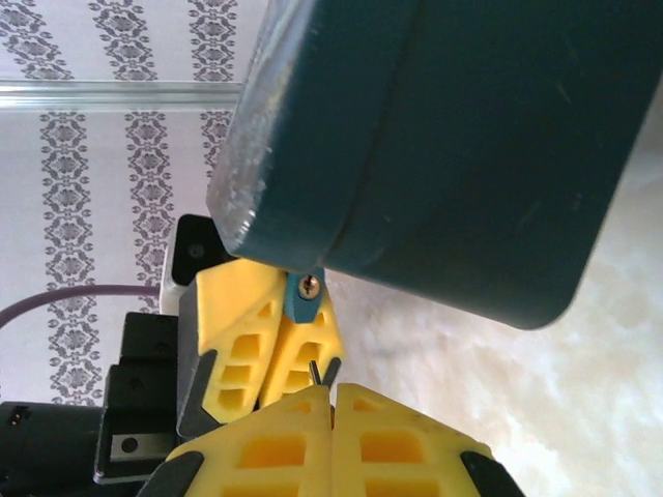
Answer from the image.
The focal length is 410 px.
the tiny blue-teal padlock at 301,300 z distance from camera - 0.136 m
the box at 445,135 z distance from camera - 0.072 m
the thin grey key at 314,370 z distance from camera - 0.150 m
